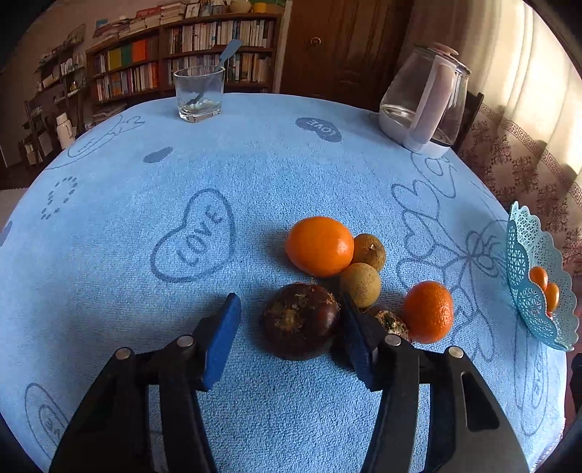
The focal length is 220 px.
**Question:** Estimate depth: the tumbler @ (198, 93).
**Answer:** 24.4 centimeters

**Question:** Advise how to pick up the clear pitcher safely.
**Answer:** Grip its handle firmly and keep it upright

**Question:** Need the farther of the smaller orange @ (429, 312) and the surface at (422, 356) from the camera.
**Answer:** The smaller orange @ (429, 312)

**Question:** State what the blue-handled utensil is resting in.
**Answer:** The clear glass

**Question:** distance from camera to the blue tablecloth @ (146, 291)?
**Answer:** 11.6 centimeters

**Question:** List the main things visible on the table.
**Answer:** Loose fruits, glass with a blue utensil, clear pitcher, teal basket, blue tablecloth

